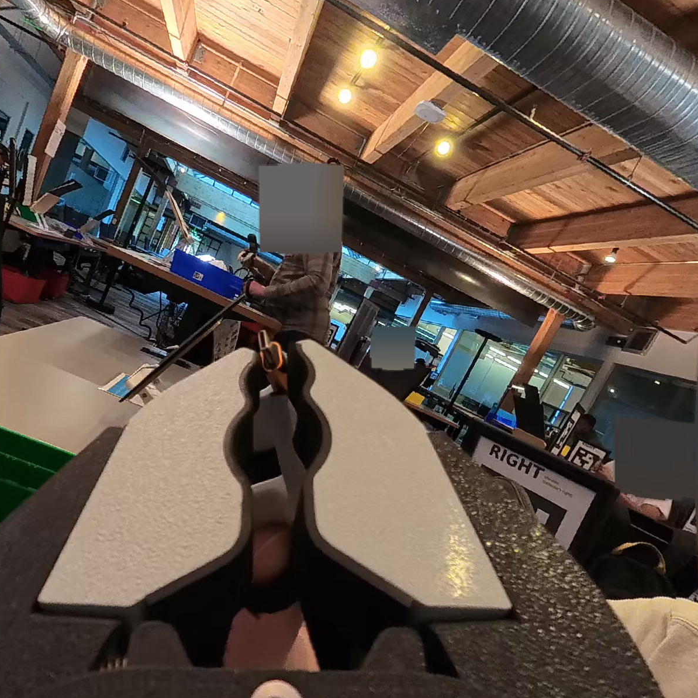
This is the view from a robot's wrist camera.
Would you say pixel <172, 624> is behind pixel <439, 87>, depth-wise, from the camera's view? Answer yes or no.

no

Is the separation between pixel <123, 414> and the camera under 0.48 meters? Answer yes or no.

no

how far away is pixel <322, 471> from the camera in this shot
Report lengths in meters.

0.083

what is distance between pixel <290, 486> and pixel <65, 397>
Report lengths in meters.

0.997

